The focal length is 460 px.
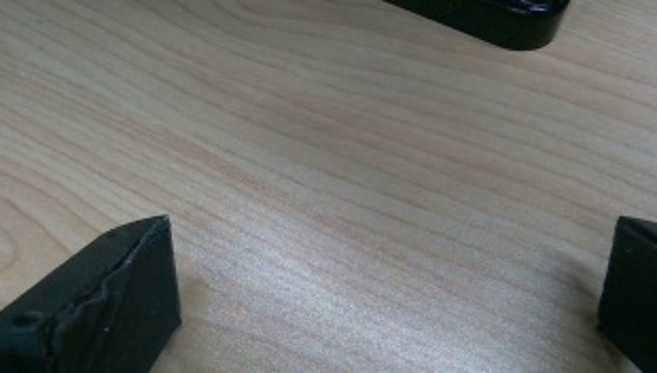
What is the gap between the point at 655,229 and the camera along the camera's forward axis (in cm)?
7.3

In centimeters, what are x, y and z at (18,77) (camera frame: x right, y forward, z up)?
(-8.8, 13.5, 3.1)

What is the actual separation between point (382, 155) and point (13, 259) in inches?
3.55

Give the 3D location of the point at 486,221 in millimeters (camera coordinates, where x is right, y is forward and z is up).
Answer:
(37, 106, -8)

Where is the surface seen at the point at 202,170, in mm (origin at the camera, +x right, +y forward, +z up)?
(-31, 117, 4)

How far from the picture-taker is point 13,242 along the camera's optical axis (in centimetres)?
11.0

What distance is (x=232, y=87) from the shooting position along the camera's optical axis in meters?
0.130

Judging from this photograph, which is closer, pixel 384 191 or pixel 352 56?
pixel 384 191

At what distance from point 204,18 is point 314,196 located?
0.232 feet

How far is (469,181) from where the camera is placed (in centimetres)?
11.2

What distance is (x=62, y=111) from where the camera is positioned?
129mm

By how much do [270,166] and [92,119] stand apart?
0.169ft

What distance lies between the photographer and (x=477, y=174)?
112 millimetres

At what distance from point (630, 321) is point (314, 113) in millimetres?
85

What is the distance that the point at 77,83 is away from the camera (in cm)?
13.3

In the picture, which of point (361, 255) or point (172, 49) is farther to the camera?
point (172, 49)

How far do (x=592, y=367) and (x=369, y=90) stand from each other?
8.5 cm

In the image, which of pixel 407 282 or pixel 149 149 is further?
pixel 149 149

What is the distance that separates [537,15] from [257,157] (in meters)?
0.084

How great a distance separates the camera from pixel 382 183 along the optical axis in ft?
0.370

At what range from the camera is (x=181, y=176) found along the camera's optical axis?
0.117 metres
